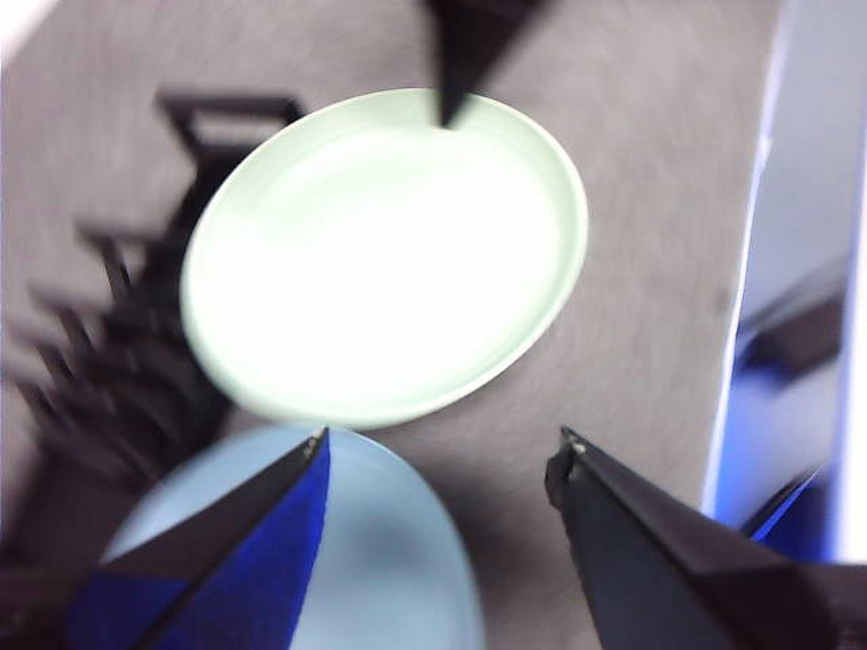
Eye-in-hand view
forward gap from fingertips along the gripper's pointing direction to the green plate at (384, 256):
22.0 cm.
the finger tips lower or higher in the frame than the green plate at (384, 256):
Lower.
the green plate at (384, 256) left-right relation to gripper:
Left.
